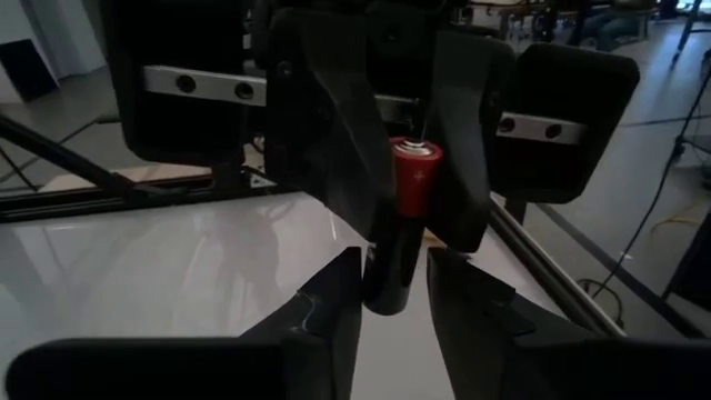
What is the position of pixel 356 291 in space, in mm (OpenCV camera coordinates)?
(0, 21, 83)

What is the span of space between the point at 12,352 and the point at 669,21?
22.535 ft

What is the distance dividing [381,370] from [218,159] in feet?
0.796

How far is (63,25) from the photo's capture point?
4803 millimetres

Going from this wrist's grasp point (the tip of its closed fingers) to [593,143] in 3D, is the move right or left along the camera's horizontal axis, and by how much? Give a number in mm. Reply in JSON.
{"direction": "right", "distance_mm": 86}

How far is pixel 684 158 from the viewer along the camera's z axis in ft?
8.228

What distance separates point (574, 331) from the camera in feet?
0.199

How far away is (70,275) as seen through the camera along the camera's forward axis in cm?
43.8

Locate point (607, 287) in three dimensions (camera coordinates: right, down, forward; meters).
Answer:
(1.062, 0.365, 1.524)

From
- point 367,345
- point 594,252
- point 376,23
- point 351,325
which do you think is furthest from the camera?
point 594,252

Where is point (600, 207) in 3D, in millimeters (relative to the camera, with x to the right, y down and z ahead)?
(1386, 31, 2045)

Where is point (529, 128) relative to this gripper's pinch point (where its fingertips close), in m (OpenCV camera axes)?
(0.059, -0.048, 0.037)

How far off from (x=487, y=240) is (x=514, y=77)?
347 millimetres

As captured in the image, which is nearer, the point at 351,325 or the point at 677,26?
the point at 351,325

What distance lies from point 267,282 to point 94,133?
3.802 meters

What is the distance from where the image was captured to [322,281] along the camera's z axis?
0.079m

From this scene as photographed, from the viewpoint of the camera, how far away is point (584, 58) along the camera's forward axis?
134mm

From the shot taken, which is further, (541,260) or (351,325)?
(541,260)

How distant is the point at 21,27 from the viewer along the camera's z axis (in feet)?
14.592

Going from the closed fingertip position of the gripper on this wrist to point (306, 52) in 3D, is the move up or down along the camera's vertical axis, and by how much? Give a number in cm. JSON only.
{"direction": "up", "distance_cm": 6.3}

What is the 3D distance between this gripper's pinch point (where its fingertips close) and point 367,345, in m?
0.253

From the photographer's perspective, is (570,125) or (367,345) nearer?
(570,125)

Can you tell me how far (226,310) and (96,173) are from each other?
0.328 m

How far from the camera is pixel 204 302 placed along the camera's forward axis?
0.389 metres

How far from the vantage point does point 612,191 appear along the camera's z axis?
7.147 feet

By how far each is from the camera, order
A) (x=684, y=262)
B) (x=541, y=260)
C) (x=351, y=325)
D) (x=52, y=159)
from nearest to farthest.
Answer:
(x=351, y=325)
(x=541, y=260)
(x=52, y=159)
(x=684, y=262)

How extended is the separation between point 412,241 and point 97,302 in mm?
443
